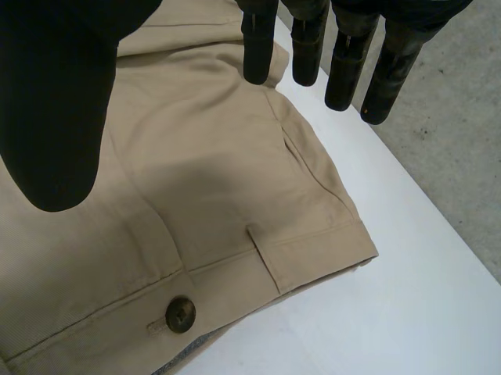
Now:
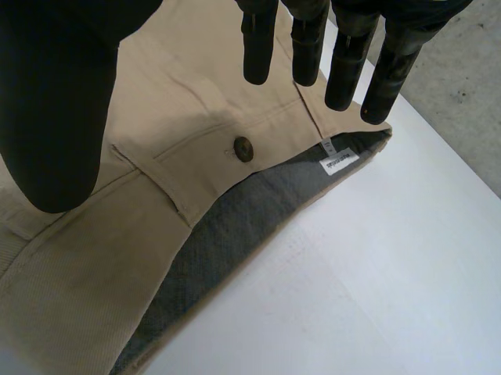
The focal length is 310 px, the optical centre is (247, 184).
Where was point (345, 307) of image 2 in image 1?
[285, 340]
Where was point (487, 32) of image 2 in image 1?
[446, 78]
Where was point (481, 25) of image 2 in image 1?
[441, 71]
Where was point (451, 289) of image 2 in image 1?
[393, 321]
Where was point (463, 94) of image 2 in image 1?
[425, 131]
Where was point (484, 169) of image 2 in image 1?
[443, 202]
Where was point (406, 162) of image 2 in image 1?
[366, 196]
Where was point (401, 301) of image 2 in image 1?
[342, 333]
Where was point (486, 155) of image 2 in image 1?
[444, 189]
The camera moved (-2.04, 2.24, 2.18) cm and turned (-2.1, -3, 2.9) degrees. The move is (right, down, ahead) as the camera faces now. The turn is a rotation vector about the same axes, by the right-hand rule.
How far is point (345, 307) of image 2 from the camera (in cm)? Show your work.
Match in image 1: (285, 340)
Lens distortion: small
Without the rotation = (285, 340) rotated by (2.1, 3, -2.9) degrees = (308, 325)
Parallax in x = 308 − 345 = -37 px
Pixels from centre = 308 − 247 = 61 px
Depth = (focal length × move right − pixels from centre × move ahead) / parallax = (310 × (-2.04) − 61 × 2.18) / (-37) = (-632.4 − 132.98) / (-37) = -765.38 / (-37) = 20.7 cm
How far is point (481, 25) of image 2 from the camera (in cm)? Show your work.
Match in image 1: (441, 71)
Lens distortion: small
Without the rotation = (441, 71) rotated by (2.1, 3, -2.9) degrees = (461, 43)
Parallax in x = 461 − 481 = -20 px
Pixels from centre = 461 − 247 = 214 px
Depth = (focal length × move right − pixels from centre × move ahead) / parallax = (310 × (-2.04) − 214 × 2.18) / (-20) = (-632.4 − 466.52) / (-20) = -1098.92 / (-20) = 54.9 cm
